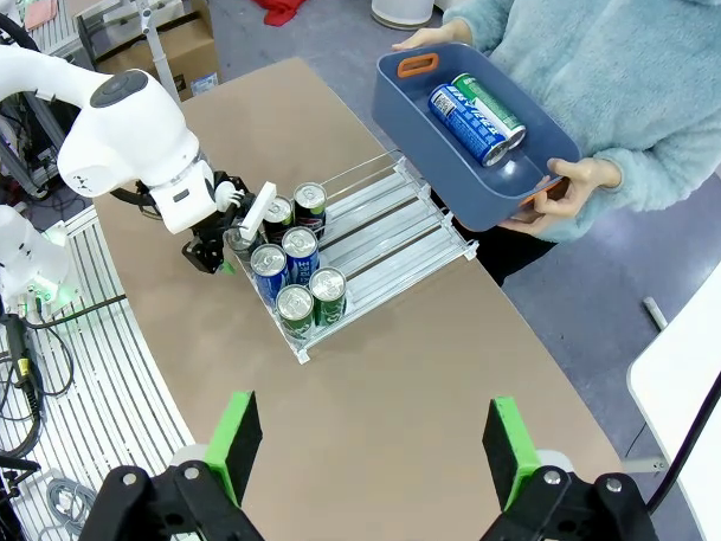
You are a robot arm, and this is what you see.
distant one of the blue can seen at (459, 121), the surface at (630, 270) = the surface at (630, 270)
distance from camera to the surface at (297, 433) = 63.5 cm
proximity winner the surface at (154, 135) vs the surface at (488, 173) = the surface at (154, 135)
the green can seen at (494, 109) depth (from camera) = 57.8 cm
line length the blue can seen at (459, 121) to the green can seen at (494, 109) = 5.6 cm
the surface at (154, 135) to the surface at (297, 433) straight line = 48.0 cm
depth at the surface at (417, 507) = 59.7 cm
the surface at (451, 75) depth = 65.8 cm
